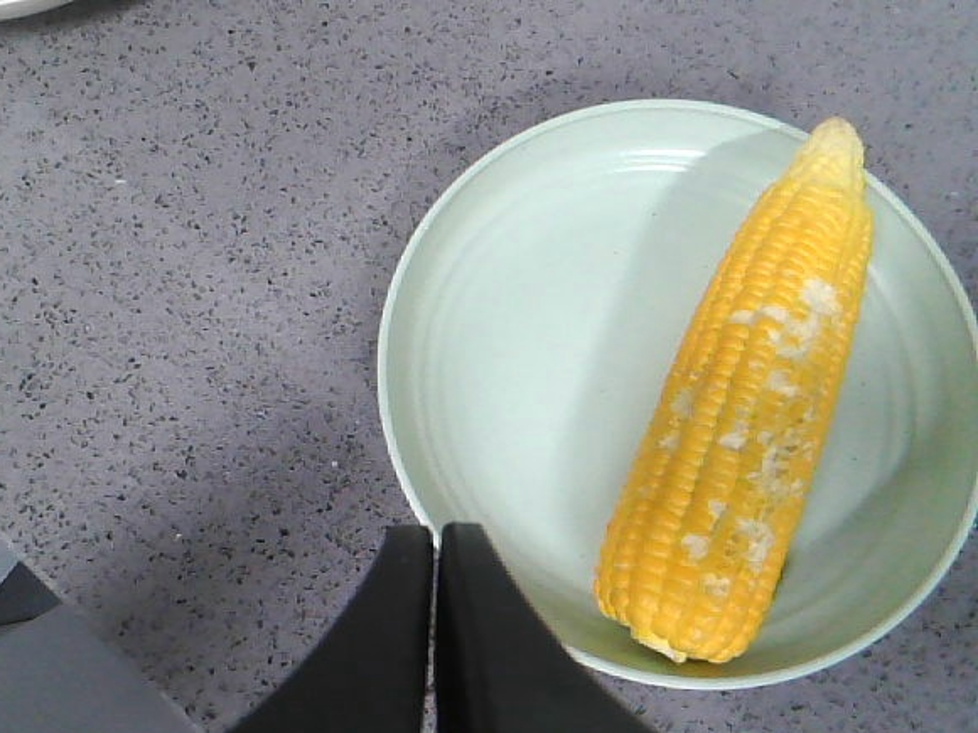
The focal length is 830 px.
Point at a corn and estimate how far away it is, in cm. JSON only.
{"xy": [705, 518], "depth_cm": 22.1}
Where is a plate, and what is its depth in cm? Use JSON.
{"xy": [552, 277], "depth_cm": 29.5}
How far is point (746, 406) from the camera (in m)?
0.223
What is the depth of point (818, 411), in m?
0.226
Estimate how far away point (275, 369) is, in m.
0.291
